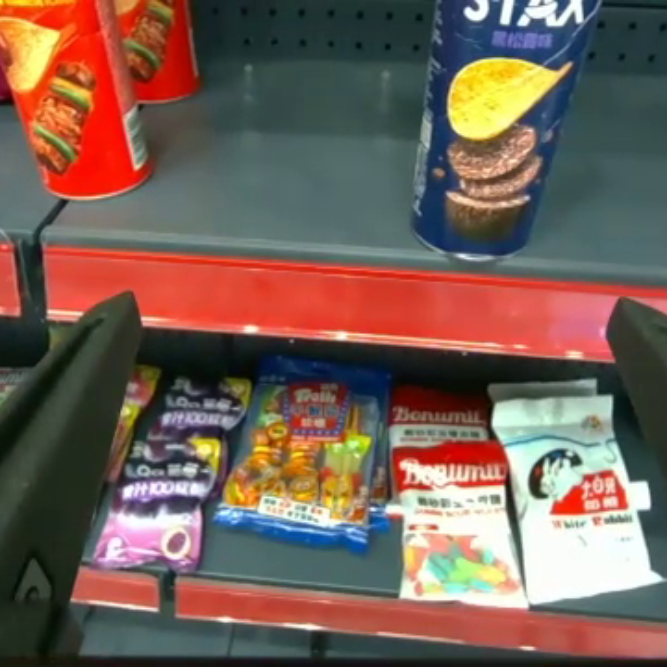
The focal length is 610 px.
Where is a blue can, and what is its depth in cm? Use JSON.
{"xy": [508, 43], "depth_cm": 24.4}
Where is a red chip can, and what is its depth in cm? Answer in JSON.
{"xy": [158, 62], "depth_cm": 44.3}
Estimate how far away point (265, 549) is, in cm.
62.1
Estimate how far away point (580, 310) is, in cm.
30.7
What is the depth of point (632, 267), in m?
0.309
